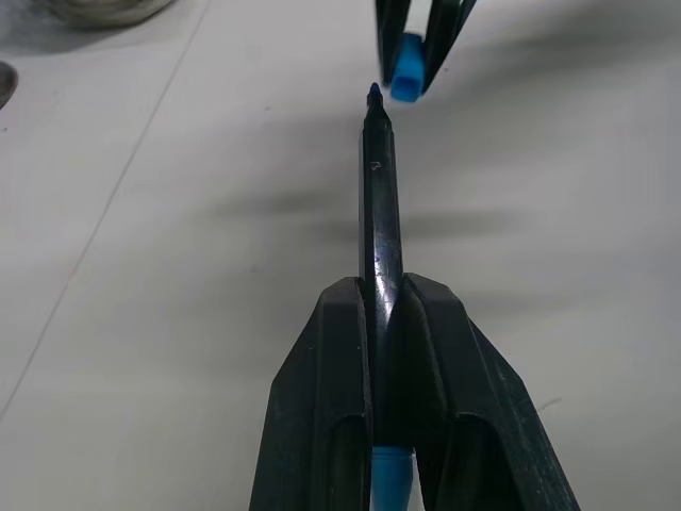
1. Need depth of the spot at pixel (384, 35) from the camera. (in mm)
128 mm
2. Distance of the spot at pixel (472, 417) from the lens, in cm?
5.8 cm
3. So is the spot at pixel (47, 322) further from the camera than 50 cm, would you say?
No
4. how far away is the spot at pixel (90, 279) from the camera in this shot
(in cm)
23.3 cm
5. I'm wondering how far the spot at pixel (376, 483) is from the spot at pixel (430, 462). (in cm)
1.4 cm
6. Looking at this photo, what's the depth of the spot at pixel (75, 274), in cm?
23.9 cm
